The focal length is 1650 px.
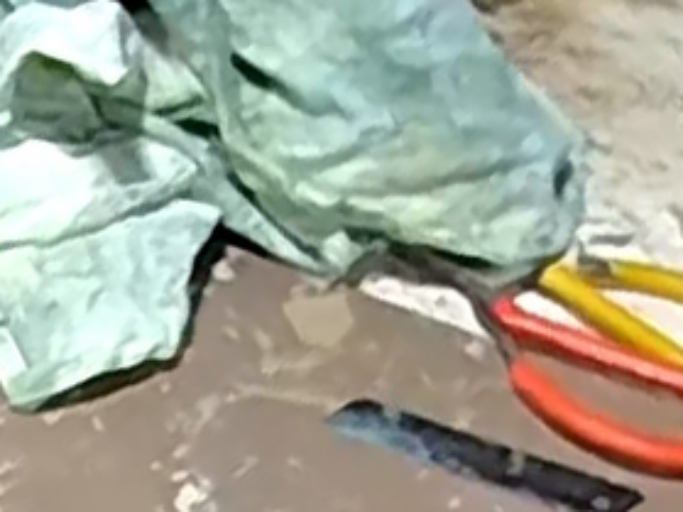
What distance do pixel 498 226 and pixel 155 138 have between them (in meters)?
0.13

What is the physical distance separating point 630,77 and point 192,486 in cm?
30.1

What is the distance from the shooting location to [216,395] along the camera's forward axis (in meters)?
0.57

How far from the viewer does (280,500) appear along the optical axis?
54.2 cm

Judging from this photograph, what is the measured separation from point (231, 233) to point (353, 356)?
64 mm

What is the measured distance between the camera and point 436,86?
0.60m

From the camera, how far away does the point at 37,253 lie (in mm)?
549

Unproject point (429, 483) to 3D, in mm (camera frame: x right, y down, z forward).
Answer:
(28, 75, 550)

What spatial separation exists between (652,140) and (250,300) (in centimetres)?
20.3

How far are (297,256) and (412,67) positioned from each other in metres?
0.08

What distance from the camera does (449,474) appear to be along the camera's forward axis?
55.3 centimetres

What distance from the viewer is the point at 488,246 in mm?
626

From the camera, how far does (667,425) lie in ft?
1.89

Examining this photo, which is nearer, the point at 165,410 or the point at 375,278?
the point at 165,410

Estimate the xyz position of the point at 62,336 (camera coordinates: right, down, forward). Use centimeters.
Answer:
(-9.3, 2.7, 54.5)

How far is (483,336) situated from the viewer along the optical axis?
0.62 metres

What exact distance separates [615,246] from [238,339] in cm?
16.1

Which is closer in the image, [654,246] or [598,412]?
[598,412]

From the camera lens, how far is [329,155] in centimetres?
58.9

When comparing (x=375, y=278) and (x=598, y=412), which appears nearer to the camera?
(x=598, y=412)

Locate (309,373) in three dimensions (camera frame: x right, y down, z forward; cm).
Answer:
(-1.1, 4.0, 57.2)
